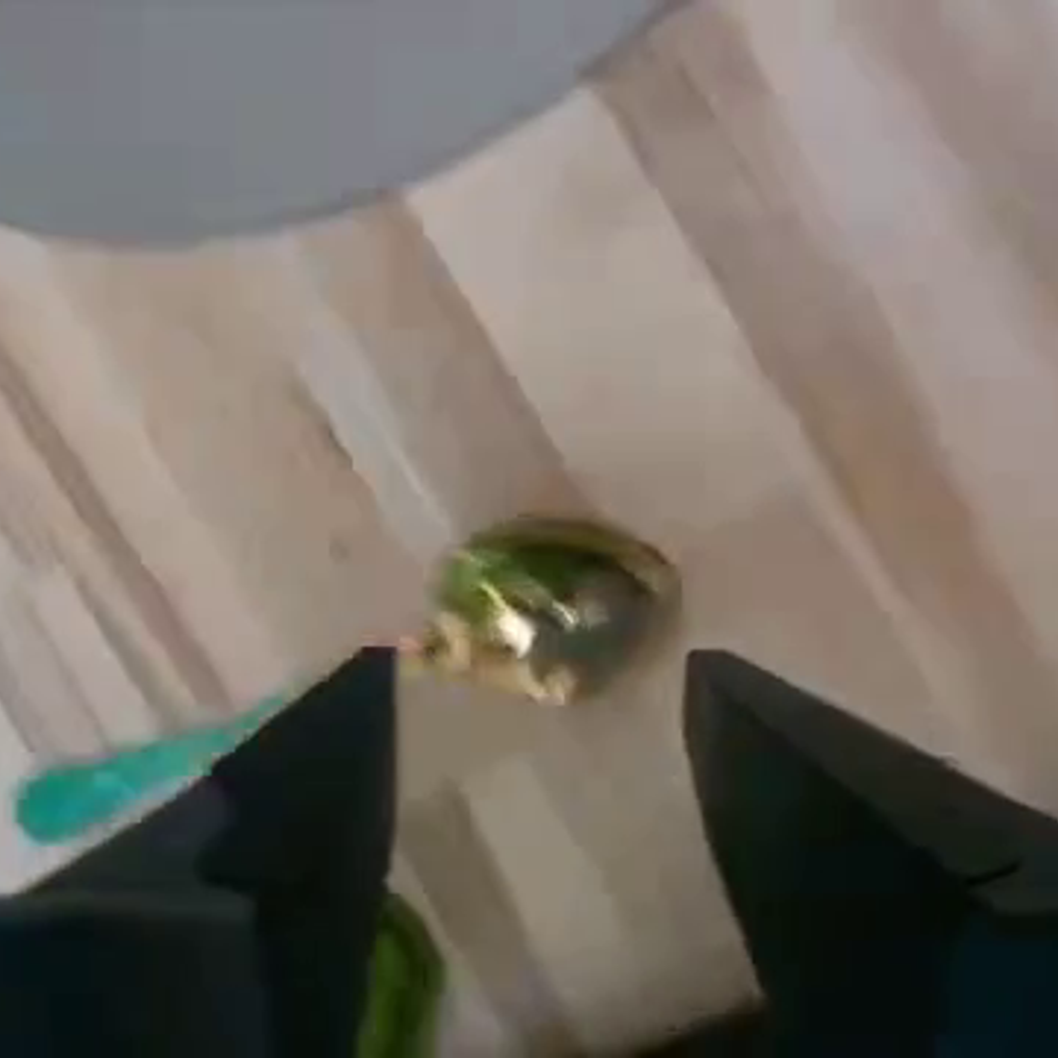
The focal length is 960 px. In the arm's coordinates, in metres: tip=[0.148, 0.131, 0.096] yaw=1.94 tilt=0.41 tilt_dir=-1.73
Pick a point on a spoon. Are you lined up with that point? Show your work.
Spoon: at (545, 615)
Going straight down, the gripper lands at: (683, 543)
Error right in the image ≈ -0.026 m
Error up in the image ≈ -0.016 m
Image right, in the arm's axes = (cos(yaw), sin(yaw)) = (cos(1.94), sin(1.94)) = (-0.361, 0.933)
Image up, in the arm's axes = (-sin(yaw), cos(yaw)) = (-0.933, -0.361)
Move = error right × image right + error up × image up = -0.026 × (-0.361, 0.933) + (-0.016) × (-0.933, -0.361) = (0.024, -0.018) m
New position = tip + move = (0.148, 0.131) + (0.024, -0.018) = (0.172, 0.113) m
Distance to move = √(0.024² + (-0.018)²) = 0.030 m
Lined up (within 0.02 m)? 0.030 ≥ 0.02, so no
